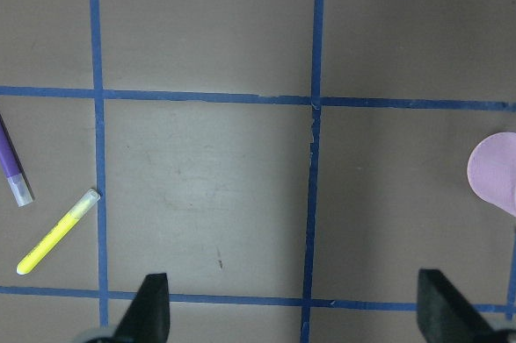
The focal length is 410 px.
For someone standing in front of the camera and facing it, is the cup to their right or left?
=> left
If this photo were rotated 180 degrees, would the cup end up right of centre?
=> no
